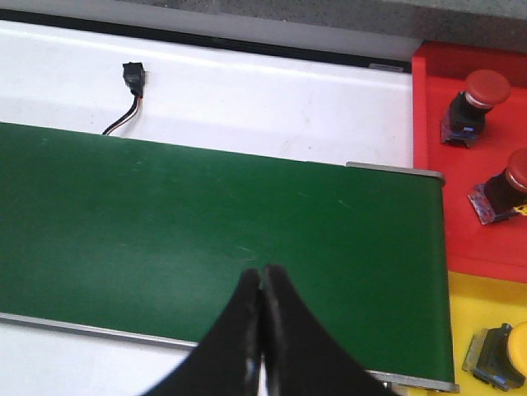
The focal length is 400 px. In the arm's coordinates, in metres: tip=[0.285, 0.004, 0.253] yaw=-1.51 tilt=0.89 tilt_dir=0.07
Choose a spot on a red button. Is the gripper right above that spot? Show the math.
Red button: at (487, 86)
Going straight down, the gripper lands at: (272, 371)
Error right in the image: about 0.193 m
Error up in the image: about 0.225 m
Image right, in the arm's axes = (cos(yaw), sin(yaw)) = (cos(-1.51), sin(-1.51)) = (0.061, -0.998)
Image up, in the arm's axes = (-sin(yaw), cos(yaw)) = (0.998, 0.061)
Move = error right * image right + error up * image up = 0.193 * (0.061, -0.998) + 0.225 * (0.998, 0.061) = (0.236, -0.179) m
Goal = tip + move = (0.285, 0.004) + (0.236, -0.179) = (0.521, -0.175) m
Length of the move = sqrt(0.236^2 + (-0.179)^2) = 0.296 m
Lined up (within 0.02 m)? 0.296 >= 0.02, so no
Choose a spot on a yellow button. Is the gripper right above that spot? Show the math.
Yellow button: at (516, 344)
Going straight down, the gripper lands at: (272, 371)
Error right in the image: about 0.157 m
Error up in the image: about 0.014 m
Image right, in the arm's axes = (cos(yaw), sin(yaw)) = (cos(-1.51), sin(-1.51)) = (0.061, -0.998)
Image up, in the arm's axes = (-sin(yaw), cos(yaw)) = (0.998, 0.061)
Move = error right * image right + error up * image up = 0.157 * (0.061, -0.998) + 0.014 * (0.998, 0.061) = (0.024, -0.156) m
Goal = tip + move = (0.285, 0.004) + (0.024, -0.156) = (0.309, -0.152) m
Length of the move = sqrt(0.024^2 + (-0.156)^2) = 0.158 m
Lined up (within 0.02 m)? 0.158 >= 0.02, so no
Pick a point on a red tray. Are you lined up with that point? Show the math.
Red tray: at (491, 251)
Going straight down, the gripper lands at: (272, 371)
Error right in the image: about 0.197 m
Error up in the image: about 0.104 m
Image right, in the arm's axes = (cos(yaw), sin(yaw)) = (cos(-1.51), sin(-1.51)) = (0.061, -0.998)
Image up, in the arm's axes = (-sin(yaw), cos(yaw)) = (0.998, 0.061)
Move = error right * image right + error up * image up = 0.197 * (0.061, -0.998) + 0.104 * (0.998, 0.061) = (0.116, -0.190) m
Goal = tip + move = (0.285, 0.004) + (0.116, -0.190) = (0.401, -0.186) m
Length of the move = sqrt(0.116^2 + (-0.190)^2) = 0.223 m
Lined up (within 0.02 m)? 0.223 >= 0.02, so no
